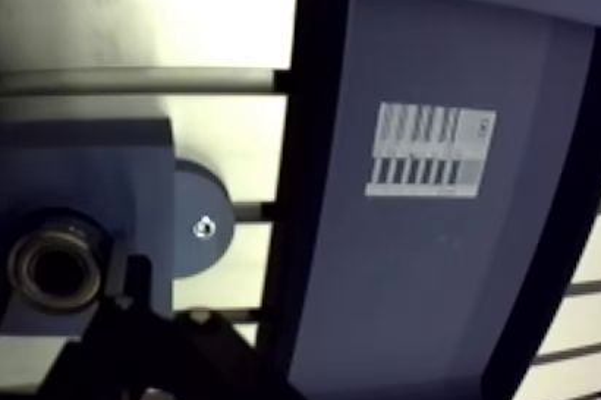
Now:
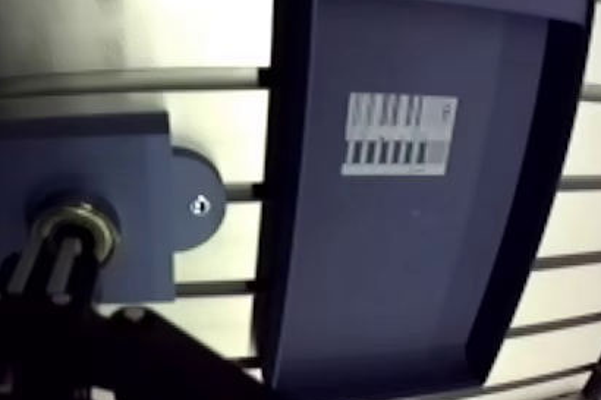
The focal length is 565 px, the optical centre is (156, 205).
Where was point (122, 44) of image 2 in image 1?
[118, 38]
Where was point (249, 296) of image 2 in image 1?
[254, 326]
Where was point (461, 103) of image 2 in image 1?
[499, 117]
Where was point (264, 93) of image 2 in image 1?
[281, 99]
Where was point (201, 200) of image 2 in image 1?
[206, 221]
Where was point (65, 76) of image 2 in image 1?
[50, 74]
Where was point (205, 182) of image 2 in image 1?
[212, 200]
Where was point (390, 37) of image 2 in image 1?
[428, 40]
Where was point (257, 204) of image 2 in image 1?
[267, 225]
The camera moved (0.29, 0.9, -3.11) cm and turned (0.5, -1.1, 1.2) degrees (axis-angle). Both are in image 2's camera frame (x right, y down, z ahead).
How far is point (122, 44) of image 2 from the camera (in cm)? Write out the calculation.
Same point in image 1: (118, 38)
Lens distortion: too large to triangulate
Depth by eye: about 20.6 cm
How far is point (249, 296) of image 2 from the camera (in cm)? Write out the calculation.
Same point in image 1: (254, 326)
Lens distortion: small
With the camera's turn undone = (254, 326) rotated by (-0.5, 1.1, -1.2) degrees = (268, 329)
Parallax in y = 329 - 296 = 33 px
Pixels from centre = 329 - 205 = 124 px
Depth = (focal length * move down - pixels from centre * move ahead) / parallax = (565 * 0.9 - 124 * (-3.11)) / 33 = (508.5 - (-385.64)) / 33 = 894.14 / 33 = 27.1 cm
